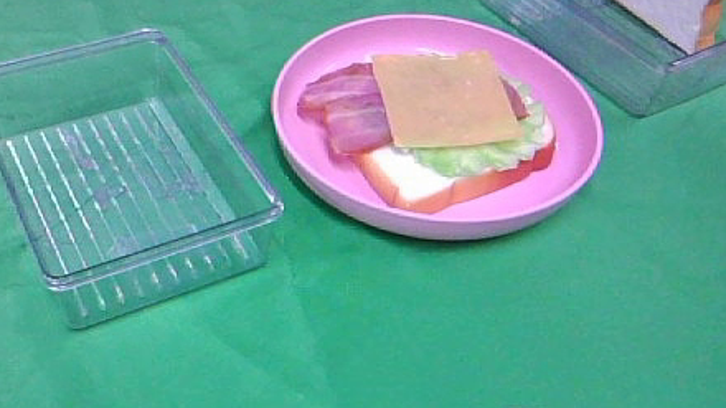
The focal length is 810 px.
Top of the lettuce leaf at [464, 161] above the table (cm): 3
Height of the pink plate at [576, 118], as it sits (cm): 3
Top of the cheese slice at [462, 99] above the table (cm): 4
